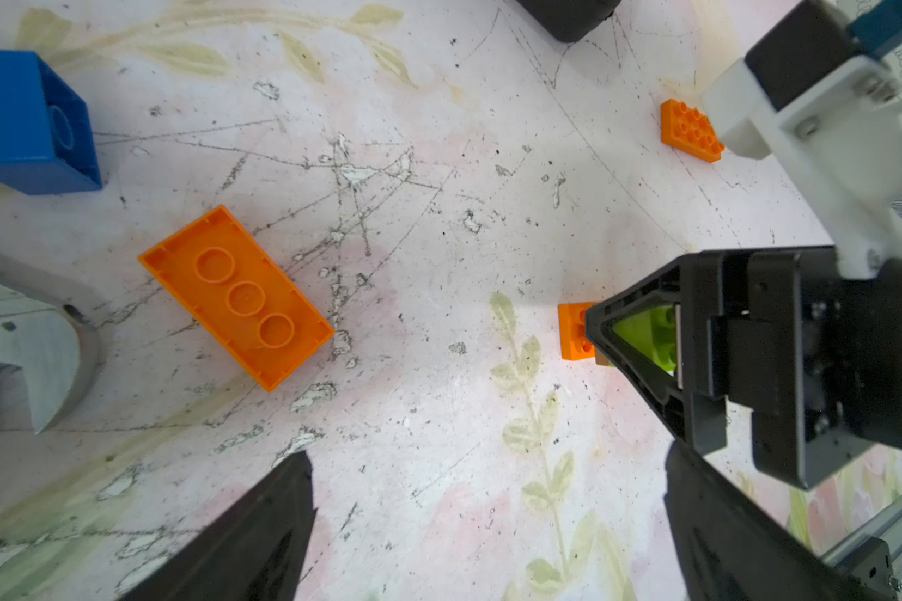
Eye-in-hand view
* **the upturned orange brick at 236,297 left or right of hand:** left
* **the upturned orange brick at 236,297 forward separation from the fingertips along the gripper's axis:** 0.058 m
